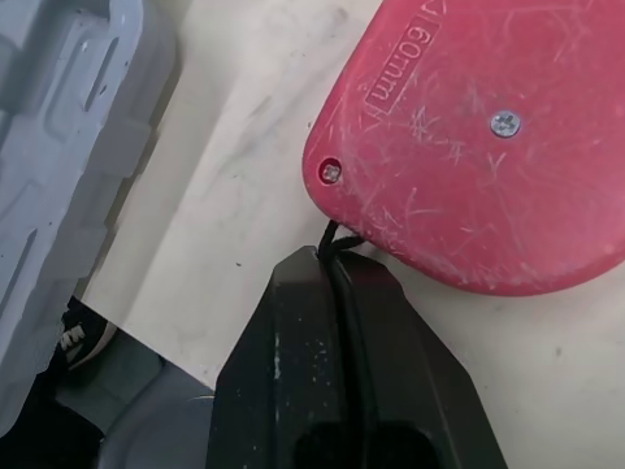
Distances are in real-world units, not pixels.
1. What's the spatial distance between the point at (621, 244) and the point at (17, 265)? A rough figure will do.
11 cm
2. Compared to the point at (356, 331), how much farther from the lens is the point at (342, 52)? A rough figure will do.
3 cm
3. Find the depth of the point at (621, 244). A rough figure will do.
8 cm
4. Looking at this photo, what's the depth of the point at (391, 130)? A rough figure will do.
8 cm
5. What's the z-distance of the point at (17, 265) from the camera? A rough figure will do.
10 cm
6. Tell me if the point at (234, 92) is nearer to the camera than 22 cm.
yes
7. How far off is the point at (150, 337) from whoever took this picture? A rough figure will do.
12 cm
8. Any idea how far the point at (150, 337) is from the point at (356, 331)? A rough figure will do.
6 cm
